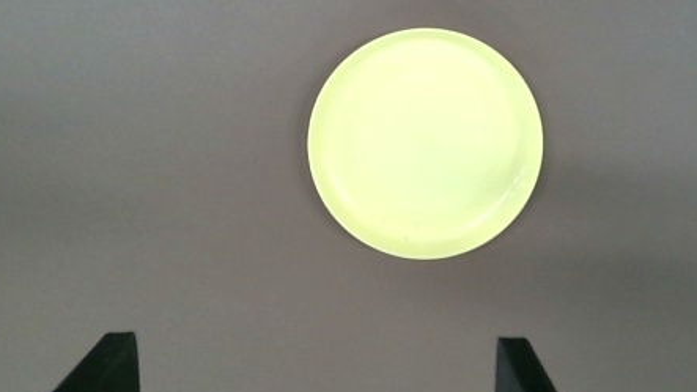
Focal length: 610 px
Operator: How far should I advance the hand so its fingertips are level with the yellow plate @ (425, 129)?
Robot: Close to 13.1 in.
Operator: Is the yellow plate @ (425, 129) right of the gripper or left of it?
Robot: Pretty sure it's right.
